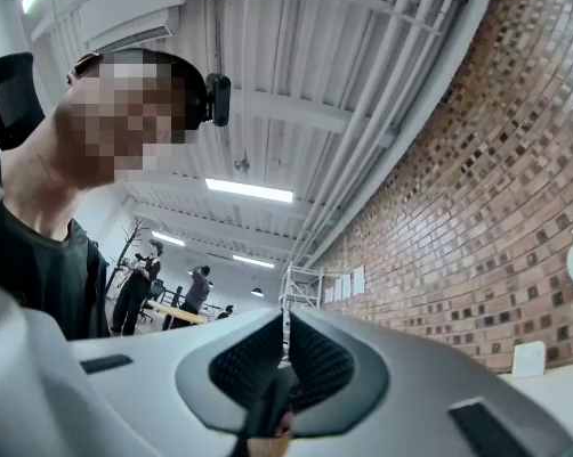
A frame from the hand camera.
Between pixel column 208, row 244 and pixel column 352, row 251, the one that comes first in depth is pixel column 352, row 251.
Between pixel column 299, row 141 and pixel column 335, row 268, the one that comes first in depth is pixel column 299, row 141.
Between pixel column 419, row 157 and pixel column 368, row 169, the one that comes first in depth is pixel column 419, row 157.
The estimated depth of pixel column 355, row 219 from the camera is 6.6 feet.
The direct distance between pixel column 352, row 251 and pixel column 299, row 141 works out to 4.7 feet.
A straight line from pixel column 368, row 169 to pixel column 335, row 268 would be 4.5 feet long.
